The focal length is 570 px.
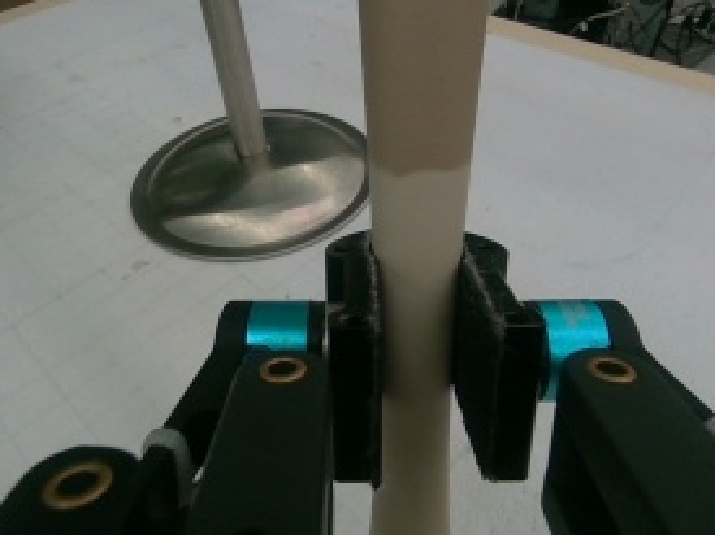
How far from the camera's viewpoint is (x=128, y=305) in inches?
10.76

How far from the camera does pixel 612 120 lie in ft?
1.19

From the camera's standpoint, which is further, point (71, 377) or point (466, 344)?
point (71, 377)

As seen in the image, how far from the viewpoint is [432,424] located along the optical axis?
0.10 meters

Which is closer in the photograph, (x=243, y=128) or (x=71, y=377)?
(x=71, y=377)

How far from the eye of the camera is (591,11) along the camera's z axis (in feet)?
5.25

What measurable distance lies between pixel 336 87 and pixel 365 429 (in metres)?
0.37

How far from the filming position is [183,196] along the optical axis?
325mm

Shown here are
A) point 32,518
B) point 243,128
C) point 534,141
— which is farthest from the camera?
point 534,141

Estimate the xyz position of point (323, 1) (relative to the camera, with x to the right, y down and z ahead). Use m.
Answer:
(-0.033, -0.257, 0.540)

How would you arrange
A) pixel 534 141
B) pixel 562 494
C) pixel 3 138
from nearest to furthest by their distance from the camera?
pixel 562 494
pixel 534 141
pixel 3 138

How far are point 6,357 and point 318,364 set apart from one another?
245mm

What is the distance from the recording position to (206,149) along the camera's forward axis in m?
0.36

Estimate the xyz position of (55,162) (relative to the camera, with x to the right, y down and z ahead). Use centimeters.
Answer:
(-19.7, -6.9, 36.6)

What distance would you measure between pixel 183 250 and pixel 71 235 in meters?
0.07

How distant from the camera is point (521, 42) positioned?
45.1 cm

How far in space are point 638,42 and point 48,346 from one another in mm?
1755

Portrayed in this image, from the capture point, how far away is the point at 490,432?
8.0 centimetres

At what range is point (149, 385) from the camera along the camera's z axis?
24.0cm

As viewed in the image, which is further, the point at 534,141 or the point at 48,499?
the point at 534,141

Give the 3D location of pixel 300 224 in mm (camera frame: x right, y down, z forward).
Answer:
(-31, -23, 303)

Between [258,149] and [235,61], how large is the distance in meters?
0.06

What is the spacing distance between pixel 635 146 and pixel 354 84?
7.77 inches
